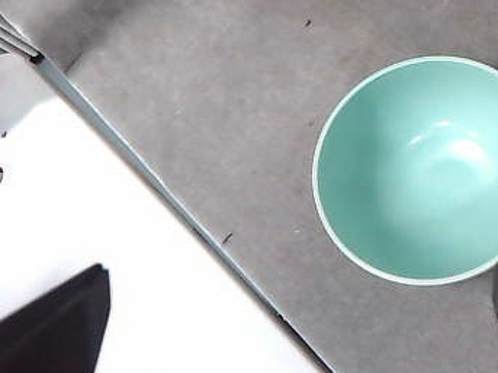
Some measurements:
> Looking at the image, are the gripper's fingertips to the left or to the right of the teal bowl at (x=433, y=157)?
Left
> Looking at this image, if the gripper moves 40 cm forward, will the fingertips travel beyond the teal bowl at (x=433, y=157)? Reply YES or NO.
YES
